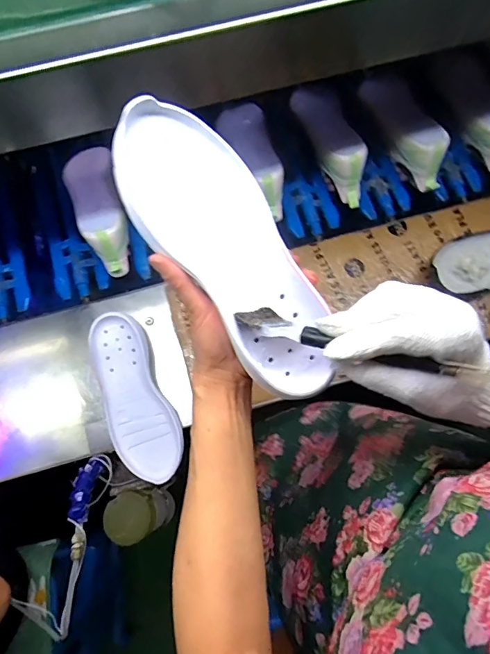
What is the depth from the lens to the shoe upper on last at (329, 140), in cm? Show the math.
Edge pixels: (293, 93), (359, 204)
Real size parallel to the image plane ≈ 21.8 cm
Apparent size = √((359 − 293)² + (204 − 93)²) = 129 px
Focal length ≈ 420 px
Depth = focal length × real size / apparent size = 420 × 21.8 / 129 = 71.0 cm
